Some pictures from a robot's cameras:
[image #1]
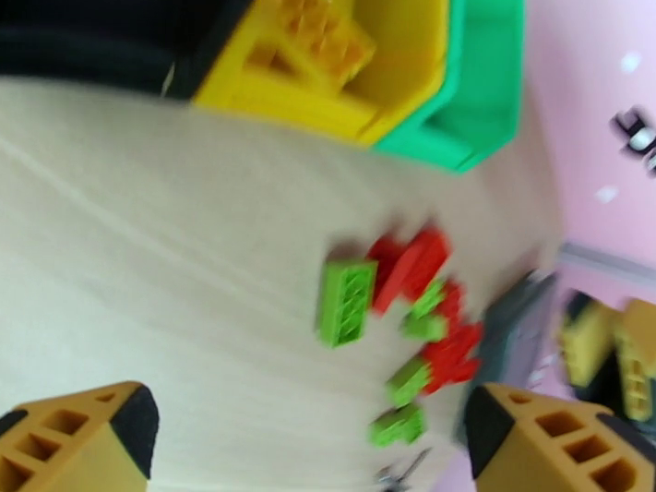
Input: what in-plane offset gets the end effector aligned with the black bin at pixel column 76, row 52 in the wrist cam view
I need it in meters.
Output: 0.096 metres left and 0.087 metres up.
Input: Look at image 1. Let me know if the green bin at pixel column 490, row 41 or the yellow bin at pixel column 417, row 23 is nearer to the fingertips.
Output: The yellow bin.
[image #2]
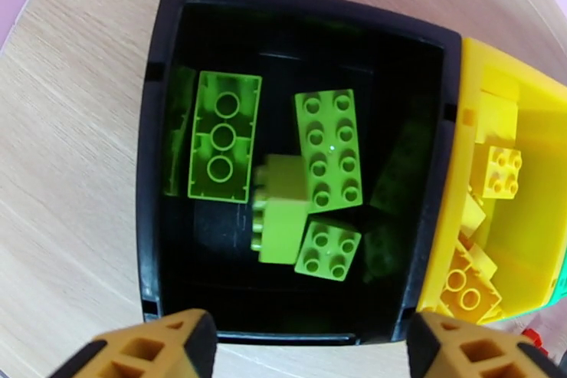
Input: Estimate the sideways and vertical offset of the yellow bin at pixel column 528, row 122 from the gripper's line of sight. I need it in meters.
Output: 0.157 metres right and 0.027 metres up.
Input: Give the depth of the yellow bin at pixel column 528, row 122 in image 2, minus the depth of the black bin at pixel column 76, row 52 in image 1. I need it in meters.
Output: 0.066 metres.
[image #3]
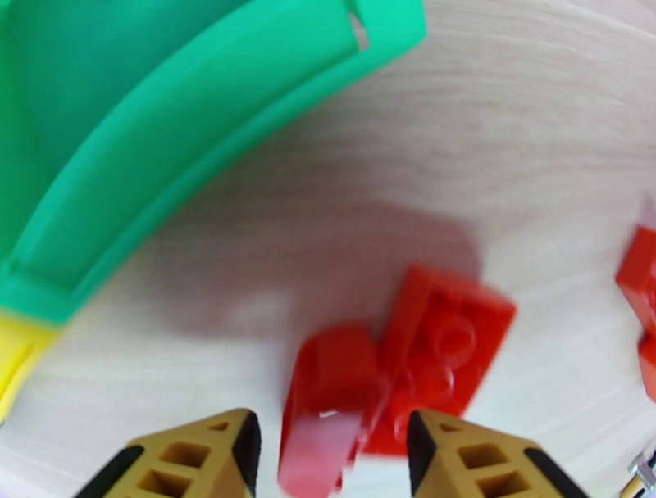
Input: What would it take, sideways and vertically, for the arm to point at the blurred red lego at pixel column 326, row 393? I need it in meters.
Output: 0.003 metres left and 0.014 metres up.
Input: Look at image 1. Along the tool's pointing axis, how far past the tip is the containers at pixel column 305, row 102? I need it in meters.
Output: 0.144 metres.
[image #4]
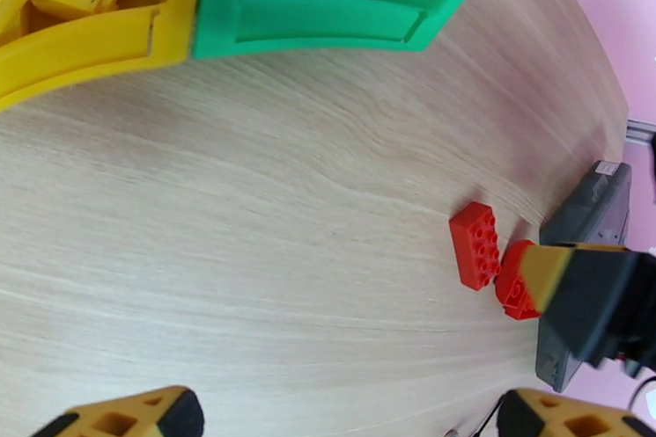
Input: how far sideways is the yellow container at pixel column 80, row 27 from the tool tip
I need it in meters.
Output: 0.091 metres left.
